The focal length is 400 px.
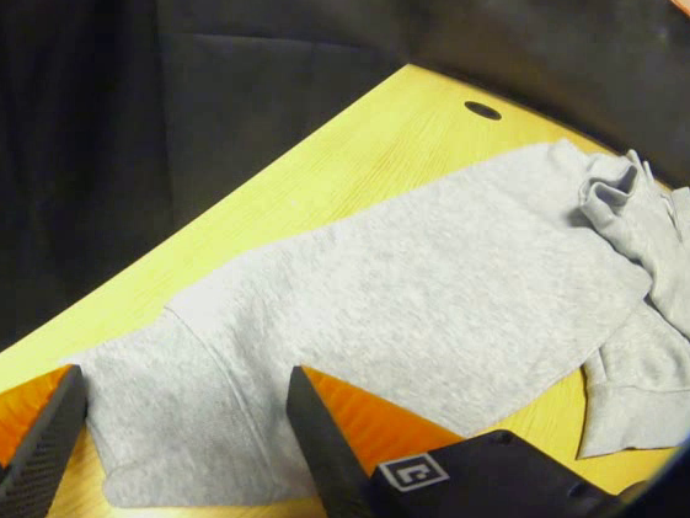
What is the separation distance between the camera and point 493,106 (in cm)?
50.5

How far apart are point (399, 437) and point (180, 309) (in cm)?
10.6

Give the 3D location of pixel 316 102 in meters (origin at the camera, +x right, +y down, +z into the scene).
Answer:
(-0.033, -0.288, 0.606)

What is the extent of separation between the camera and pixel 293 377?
14.6 centimetres

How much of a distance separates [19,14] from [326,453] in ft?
1.578

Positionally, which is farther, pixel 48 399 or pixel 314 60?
pixel 314 60

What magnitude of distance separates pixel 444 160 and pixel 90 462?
353mm

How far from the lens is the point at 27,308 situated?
0.457 m

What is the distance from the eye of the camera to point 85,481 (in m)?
0.098

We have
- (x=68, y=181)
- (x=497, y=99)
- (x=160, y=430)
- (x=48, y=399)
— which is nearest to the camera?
(x=48, y=399)

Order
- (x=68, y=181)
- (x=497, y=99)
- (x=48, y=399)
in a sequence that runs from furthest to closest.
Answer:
(x=497, y=99) > (x=68, y=181) > (x=48, y=399)

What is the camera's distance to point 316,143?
0.321 metres

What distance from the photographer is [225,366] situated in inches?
5.61

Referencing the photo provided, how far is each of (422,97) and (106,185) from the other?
19.75 inches

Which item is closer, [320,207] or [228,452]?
[228,452]

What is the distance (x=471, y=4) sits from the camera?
1.472ft

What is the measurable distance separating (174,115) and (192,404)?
2.080 feet

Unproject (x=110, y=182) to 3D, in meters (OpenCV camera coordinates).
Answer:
(-0.372, -0.136, 0.537)

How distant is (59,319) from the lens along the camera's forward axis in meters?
0.139

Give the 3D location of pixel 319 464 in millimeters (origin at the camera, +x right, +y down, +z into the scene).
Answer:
(-1, 70, 106)

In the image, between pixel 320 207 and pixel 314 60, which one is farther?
pixel 314 60

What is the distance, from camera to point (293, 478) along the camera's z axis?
120 mm

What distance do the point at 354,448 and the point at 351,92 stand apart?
0.614m
